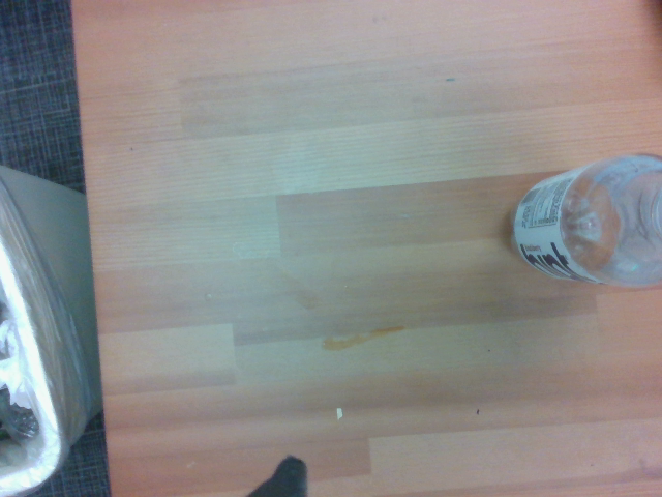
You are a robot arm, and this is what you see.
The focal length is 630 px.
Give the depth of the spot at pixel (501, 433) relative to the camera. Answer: 43.1 cm
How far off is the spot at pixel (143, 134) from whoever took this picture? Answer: 43.9 cm
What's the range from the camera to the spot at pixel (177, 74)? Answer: 43.9 cm
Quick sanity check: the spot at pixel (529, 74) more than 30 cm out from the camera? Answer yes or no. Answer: yes
